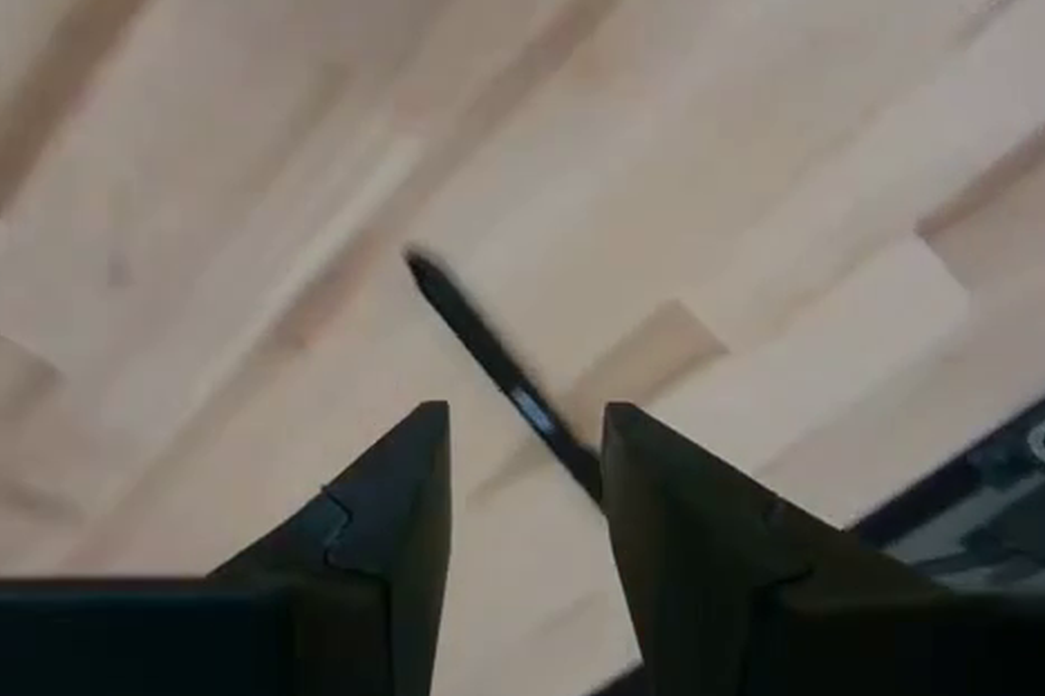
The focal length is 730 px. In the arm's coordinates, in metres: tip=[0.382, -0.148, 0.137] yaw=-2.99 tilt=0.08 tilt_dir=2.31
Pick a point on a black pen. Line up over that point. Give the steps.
Black pen: at (437, 287)
Spot straight below the gripper: (485, 207)
Error right in the image ≈ -0.015 m
Error up in the image ≈ -0.028 m
Image right, in the arm's axes = (cos(yaw), sin(yaw)) = (cos(-2.99), sin(-2.99)) = (-0.989, -0.151)
Image up, in the arm's axes = (-sin(yaw), cos(yaw)) = (0.151, -0.989)
Move = error right · image right + error up · image up = -0.015 · (-0.989, -0.151) + (-0.028) · (0.151, -0.989) = (0.011, 0.030) m
Goal = tip + move = (0.382, -0.148) + (0.011, 0.030) = (0.393, -0.118) m
Distance to move = √(0.011² + 0.030²) = 0.032 m
Lined up before the move (within 0.02 m)? 0.032 ≥ 0.02, so no
